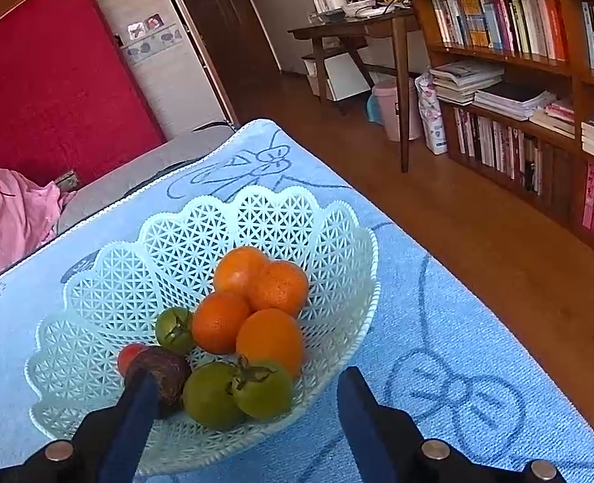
Depth-wise, the spot at 289,218 or the spot at 507,260: which comes first?

The spot at 289,218

Depth-wise, the spot at 97,80 or the spot at 157,358: which comes first?

The spot at 157,358

Depth-wise, the spot at 464,353 or the spot at 5,111: which comes first?

The spot at 464,353

What's the distance to the spot at 17,98 from the camera position?

2380mm

Could you tell me how far apart the spot at 97,80 and the spot at 464,353 really are?

3164mm

